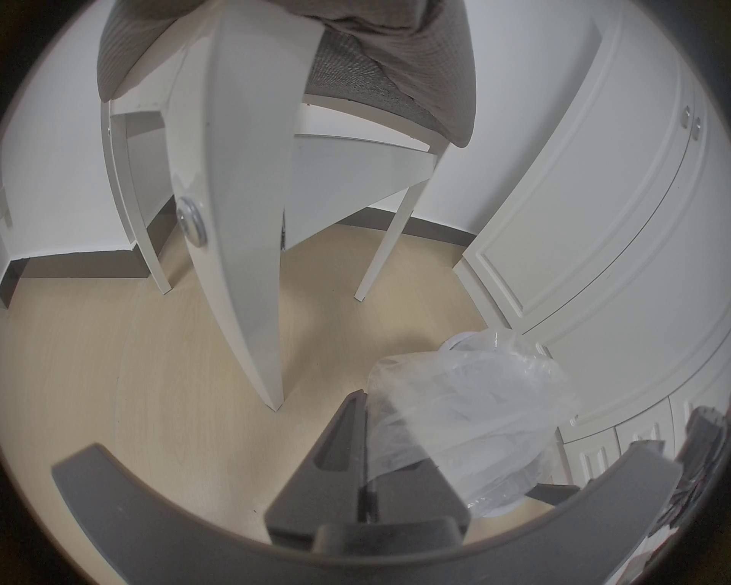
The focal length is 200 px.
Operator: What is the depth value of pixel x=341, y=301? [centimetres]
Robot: 51.4 cm
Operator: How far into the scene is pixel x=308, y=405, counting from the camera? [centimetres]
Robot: 33.2 cm
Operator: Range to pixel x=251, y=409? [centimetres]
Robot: 28.9 cm
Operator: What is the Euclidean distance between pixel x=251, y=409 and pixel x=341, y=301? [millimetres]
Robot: 322 mm
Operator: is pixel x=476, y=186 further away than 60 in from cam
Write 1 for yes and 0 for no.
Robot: 0
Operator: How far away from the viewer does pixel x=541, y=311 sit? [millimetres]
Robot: 488 mm
